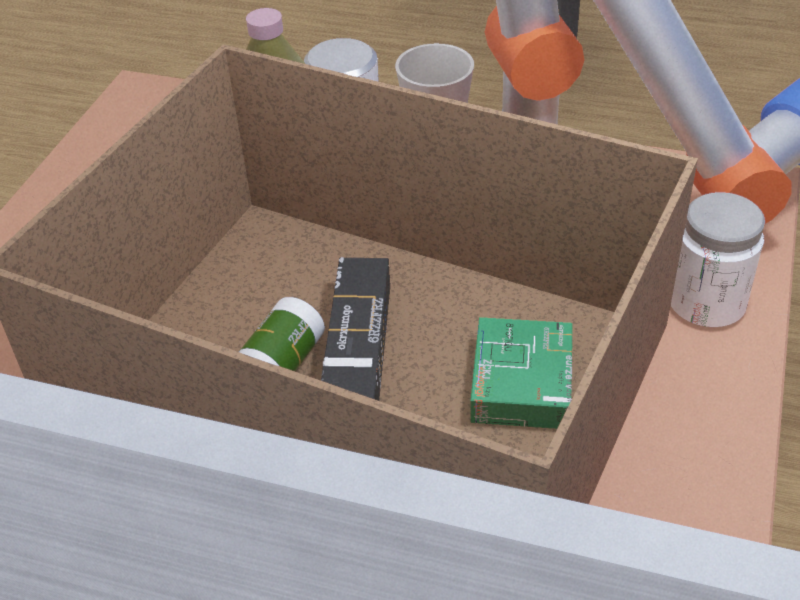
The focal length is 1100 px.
Between the point at (261, 478) and the point at (298, 422), the one that comes first in depth is the point at (261, 478).
The camera is separated from the point at (461, 89) by 40.8 in.
The point at (620, 123) has a depth from the camera of 90.4 in.
